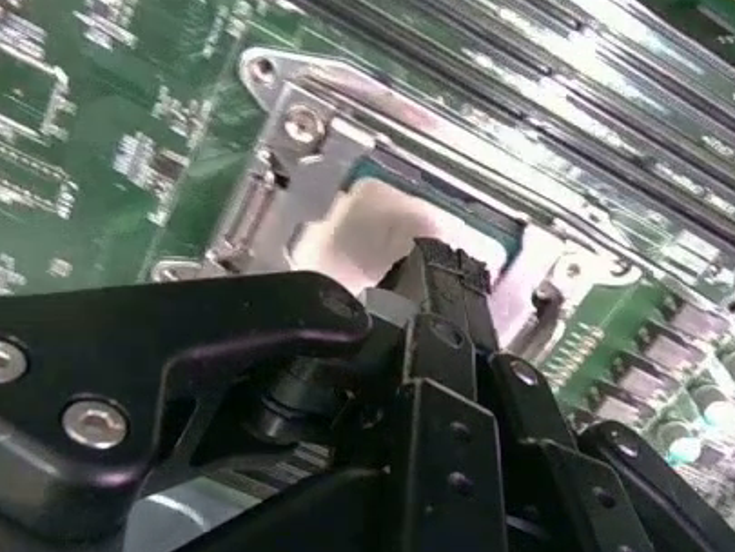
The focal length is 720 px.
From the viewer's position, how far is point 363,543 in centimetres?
7.5

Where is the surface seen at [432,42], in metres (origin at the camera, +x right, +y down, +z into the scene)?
(0.013, -0.048, 0.150)

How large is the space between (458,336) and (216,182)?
0.073 m

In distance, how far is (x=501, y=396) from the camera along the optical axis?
11.6 cm

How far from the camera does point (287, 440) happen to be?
0.350ft

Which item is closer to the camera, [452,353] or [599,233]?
[452,353]

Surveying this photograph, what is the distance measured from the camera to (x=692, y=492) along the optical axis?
10.9 cm

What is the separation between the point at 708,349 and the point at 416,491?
13.4 centimetres

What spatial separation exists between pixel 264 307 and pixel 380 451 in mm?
25

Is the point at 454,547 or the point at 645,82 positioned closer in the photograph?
the point at 454,547

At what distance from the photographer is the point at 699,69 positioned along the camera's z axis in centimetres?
15.0

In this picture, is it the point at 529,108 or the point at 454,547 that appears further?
the point at 529,108

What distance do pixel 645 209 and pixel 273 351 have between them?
0.105 metres

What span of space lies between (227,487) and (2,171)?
0.338ft

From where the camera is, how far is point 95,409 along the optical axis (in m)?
0.070

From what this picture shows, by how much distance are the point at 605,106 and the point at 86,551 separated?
0.132 meters

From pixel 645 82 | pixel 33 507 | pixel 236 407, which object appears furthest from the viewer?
pixel 645 82

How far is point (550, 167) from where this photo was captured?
16.1 cm

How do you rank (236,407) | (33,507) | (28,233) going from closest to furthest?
(33,507) < (236,407) < (28,233)

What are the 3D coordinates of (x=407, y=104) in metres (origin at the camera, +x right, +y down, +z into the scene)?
(0.009, -0.036, 0.156)

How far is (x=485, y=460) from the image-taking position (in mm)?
87

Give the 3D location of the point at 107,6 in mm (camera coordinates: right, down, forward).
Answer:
(-53, -55, 152)

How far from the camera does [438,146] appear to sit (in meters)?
0.159
